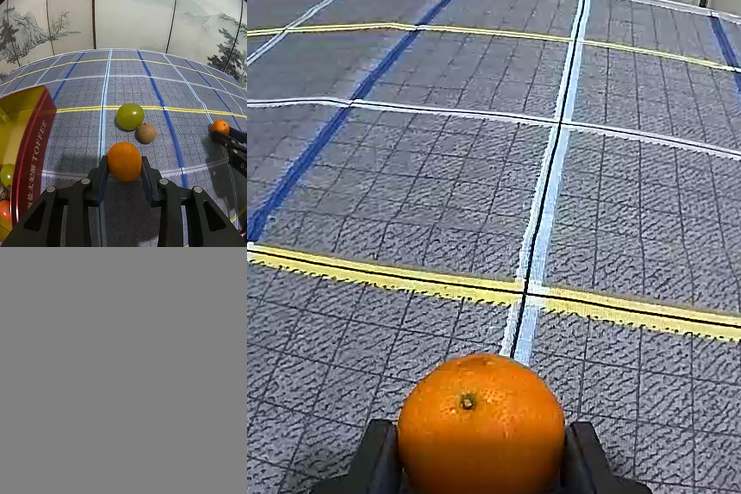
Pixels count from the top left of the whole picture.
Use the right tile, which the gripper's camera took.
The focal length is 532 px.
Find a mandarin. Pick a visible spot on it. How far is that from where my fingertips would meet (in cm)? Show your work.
Where the fingertips would meet: pixel (480, 446), depth ≈ 12.9 cm
Mandarin: pixel (479, 432), depth ≈ 10.6 cm
Ahead = object depth - fingertip depth = 10.6 - 12.9 = -2.3 cm
Right of the fingertips ≈ 0.0 cm
Down from the fingertips ≈ -1.0 cm
Distance = sqrt(ahead^2 + right^2 + down^2) = sqrt((-2.3)^2 + 0.0^2 + (-1.0)^2) = 2.5 cm
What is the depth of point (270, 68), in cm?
28.9
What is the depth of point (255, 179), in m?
0.209
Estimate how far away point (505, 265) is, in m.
0.173
